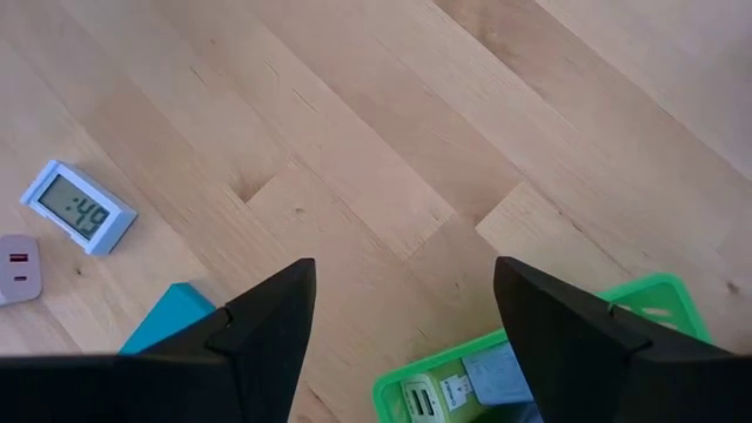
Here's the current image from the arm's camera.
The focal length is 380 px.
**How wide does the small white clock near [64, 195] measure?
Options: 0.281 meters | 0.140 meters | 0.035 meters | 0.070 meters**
0.035 meters

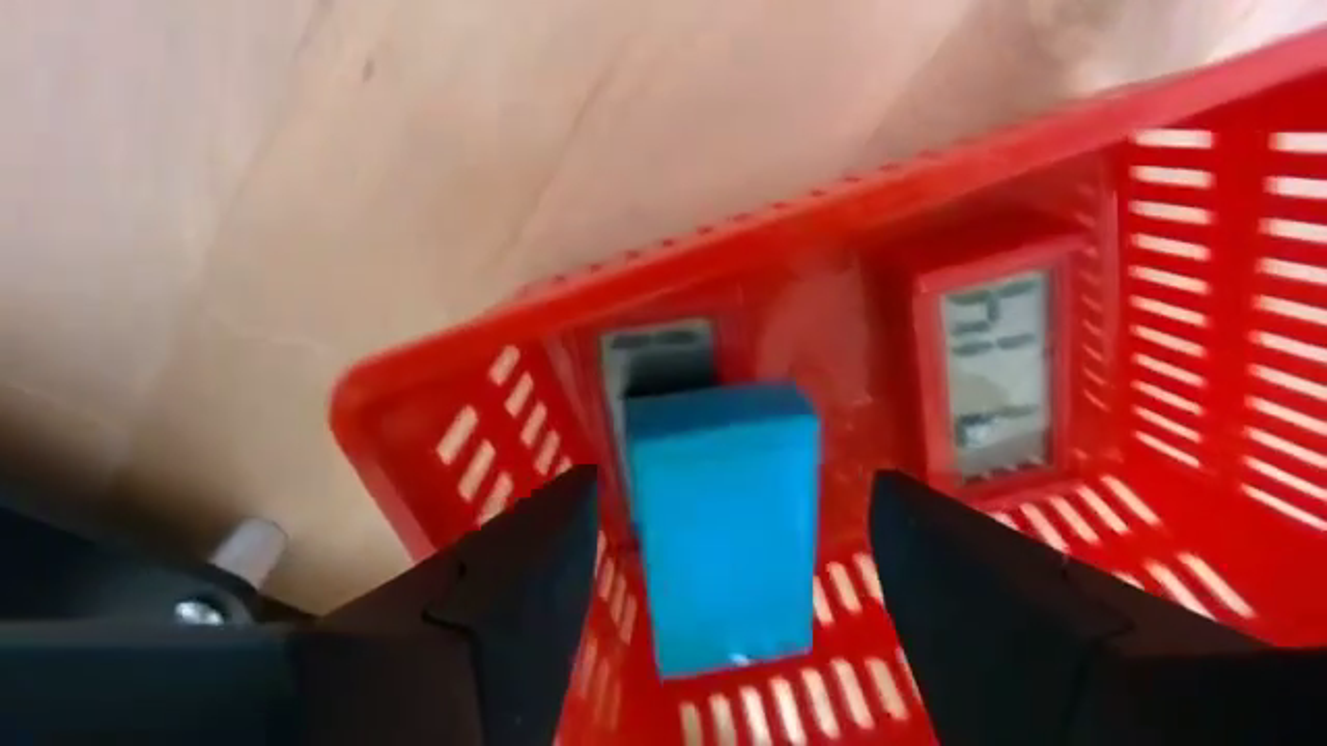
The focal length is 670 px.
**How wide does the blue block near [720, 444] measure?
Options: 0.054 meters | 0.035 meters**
0.035 meters

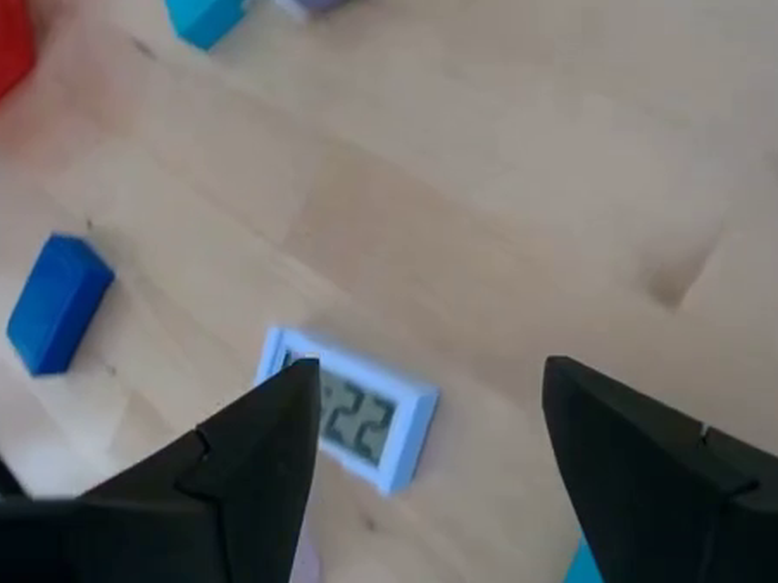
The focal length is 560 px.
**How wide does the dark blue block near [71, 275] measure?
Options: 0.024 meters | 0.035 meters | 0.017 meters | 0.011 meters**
0.035 meters

